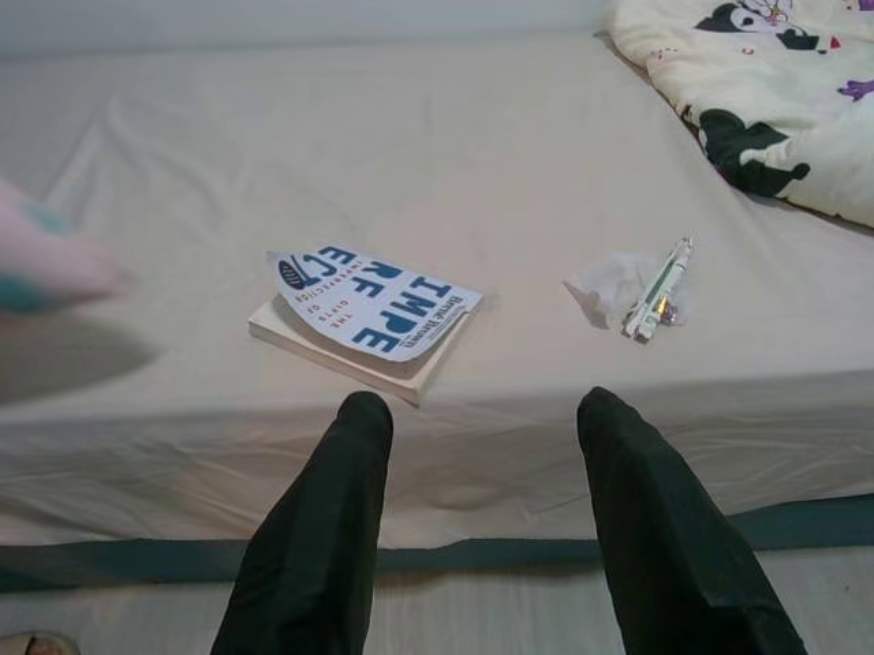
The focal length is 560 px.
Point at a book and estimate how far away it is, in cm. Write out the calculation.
Location: (377, 321)
Edges: (273, 276), (450, 350)
Size in the image = sqrt((450 - 273)^2 + (350 - 276)^2) = 192 px
Actual size: about 18.5 cm
Distance = focal length * actual size / size in the image = 560 * 18.5 / 192 = 54.0 cm
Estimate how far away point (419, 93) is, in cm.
89.9
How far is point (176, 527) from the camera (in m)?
0.622
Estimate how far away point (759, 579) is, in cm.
7.4
